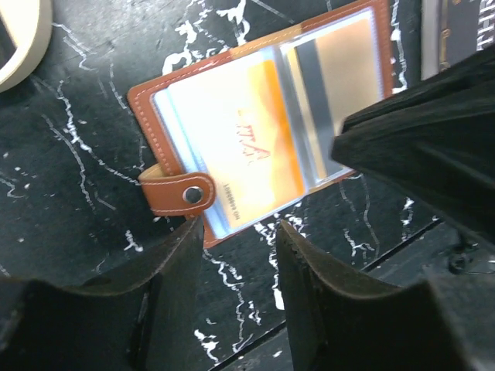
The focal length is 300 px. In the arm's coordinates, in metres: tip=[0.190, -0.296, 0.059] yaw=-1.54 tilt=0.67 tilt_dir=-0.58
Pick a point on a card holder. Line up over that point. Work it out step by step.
Card holder: at (237, 160)
Where the gripper would land: (217, 203)
Gap right in the image ~ 0.014 m
Gap up in the image ~ 0.025 m
Image right, in the arm's axes = (cos(yaw), sin(yaw)) = (cos(-1.54), sin(-1.54)) = (0.031, -1.000)
Image up, in the arm's axes = (-sin(yaw), cos(yaw)) = (1.000, 0.031)
Move = gap right * image right + gap up * image up = 0.014 * (0.031, -1.000) + 0.025 * (1.000, 0.031) = (0.025, -0.013) m
Target = tip + move = (0.190, -0.296) + (0.025, -0.013) = (0.215, -0.309) m
Distance to move = sqrt(0.025**2 + (-0.013)**2) = 0.028 m
Already lined up (within 0.02 m)? 0.028 >= 0.02, so no
